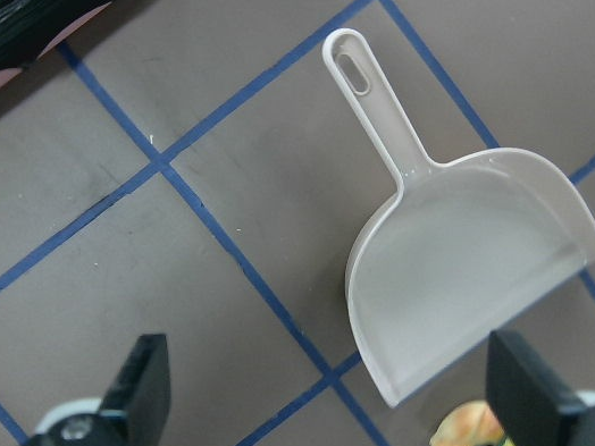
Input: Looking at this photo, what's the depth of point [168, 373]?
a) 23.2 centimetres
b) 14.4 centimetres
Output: b) 14.4 centimetres
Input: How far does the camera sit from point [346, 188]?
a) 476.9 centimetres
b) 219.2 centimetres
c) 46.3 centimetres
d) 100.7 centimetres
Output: c) 46.3 centimetres
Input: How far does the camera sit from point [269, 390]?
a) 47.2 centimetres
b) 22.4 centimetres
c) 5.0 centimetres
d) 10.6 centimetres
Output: a) 47.2 centimetres
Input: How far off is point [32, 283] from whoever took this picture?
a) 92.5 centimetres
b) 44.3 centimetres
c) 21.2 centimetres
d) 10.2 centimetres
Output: b) 44.3 centimetres
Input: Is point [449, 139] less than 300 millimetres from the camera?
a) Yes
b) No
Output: b) No
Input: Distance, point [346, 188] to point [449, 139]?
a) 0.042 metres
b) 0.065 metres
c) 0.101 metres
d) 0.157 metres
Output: c) 0.101 metres
